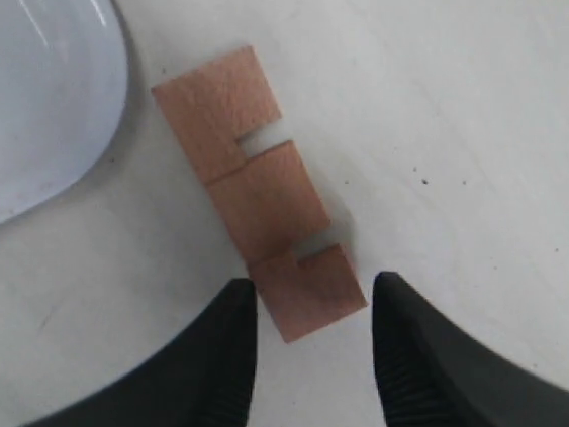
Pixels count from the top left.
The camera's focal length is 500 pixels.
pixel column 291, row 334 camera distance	134 millimeters.
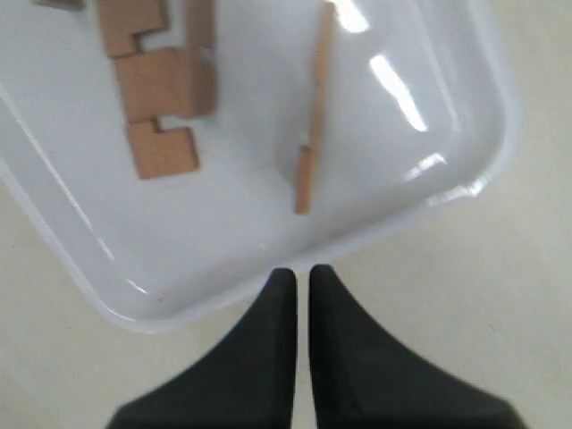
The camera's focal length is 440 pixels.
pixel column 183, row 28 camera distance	169 millimeters.
